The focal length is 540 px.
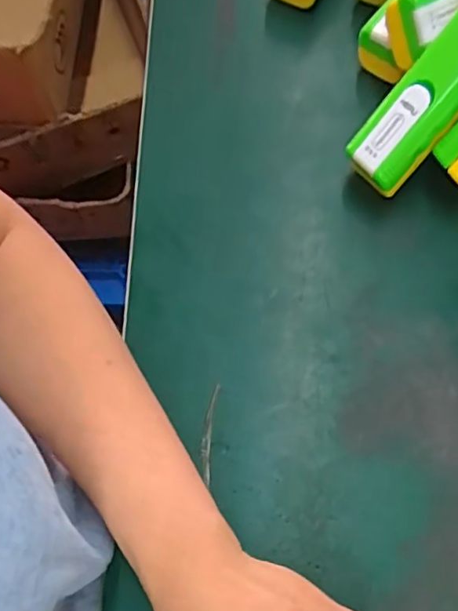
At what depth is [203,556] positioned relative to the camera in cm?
24.8

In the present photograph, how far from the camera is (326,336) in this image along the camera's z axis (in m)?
0.353

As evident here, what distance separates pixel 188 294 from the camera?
378mm

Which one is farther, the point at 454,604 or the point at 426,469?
the point at 426,469

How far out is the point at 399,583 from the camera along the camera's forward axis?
272 mm

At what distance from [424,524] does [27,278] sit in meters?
0.251

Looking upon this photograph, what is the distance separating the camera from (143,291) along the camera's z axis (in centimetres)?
37.9

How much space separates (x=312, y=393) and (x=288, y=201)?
14.5 cm

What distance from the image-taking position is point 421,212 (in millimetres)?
394

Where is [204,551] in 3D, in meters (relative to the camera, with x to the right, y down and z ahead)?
(-0.013, 0.120, 0.250)

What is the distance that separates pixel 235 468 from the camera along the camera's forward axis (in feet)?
1.052

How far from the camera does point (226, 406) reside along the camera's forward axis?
0.339 meters

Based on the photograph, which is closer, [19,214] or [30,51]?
[19,214]

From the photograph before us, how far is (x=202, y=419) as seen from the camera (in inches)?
13.24

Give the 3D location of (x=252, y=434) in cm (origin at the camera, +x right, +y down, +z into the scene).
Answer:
(1.5, 8.0, 32.9)

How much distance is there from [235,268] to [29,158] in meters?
0.238

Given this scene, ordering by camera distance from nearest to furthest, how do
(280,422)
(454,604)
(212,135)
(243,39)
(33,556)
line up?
(33,556)
(454,604)
(280,422)
(212,135)
(243,39)

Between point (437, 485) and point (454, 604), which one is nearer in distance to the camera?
point (454, 604)

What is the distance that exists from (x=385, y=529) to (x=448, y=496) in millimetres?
44

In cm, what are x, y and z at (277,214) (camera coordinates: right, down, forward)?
(3.7, -5.9, 40.8)

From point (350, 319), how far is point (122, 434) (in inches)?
6.58

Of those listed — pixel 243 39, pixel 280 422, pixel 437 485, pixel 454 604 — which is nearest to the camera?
pixel 454 604

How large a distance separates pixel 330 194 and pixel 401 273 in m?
0.080
